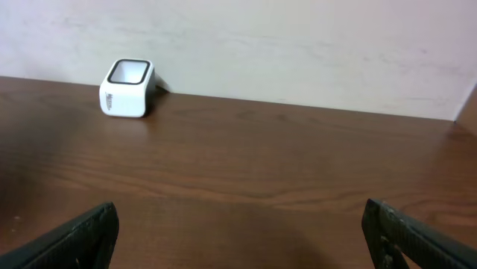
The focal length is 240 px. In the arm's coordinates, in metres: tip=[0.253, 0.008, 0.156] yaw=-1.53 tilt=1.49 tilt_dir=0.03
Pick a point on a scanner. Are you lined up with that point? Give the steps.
Scanner: pixel (127, 88)
Going straight down, the gripper lands: below the image
Error right in the image ≈ -0.201 m
Error up in the image ≈ 0.372 m
Image right, in the arm's axes = (cos(yaw), sin(yaw)) = (cos(-1.53), sin(-1.53)) = (0.041, -0.999)
Image up, in the arm's axes = (-sin(yaw), cos(yaw)) = (0.999, 0.041)
Move = error right * image right + error up * image up = -0.201 * (0.041, -0.999) + 0.372 * (0.999, 0.041) = (0.363, 0.216) m
Target = tip + move = (0.253, 0.008) + (0.363, 0.216) = (0.616, 0.224) m
Length of the move = sqrt(0.363^2 + 0.216^2) = 0.422 m
Lined up (within 0.02 m)? 0.422 >= 0.02, so no
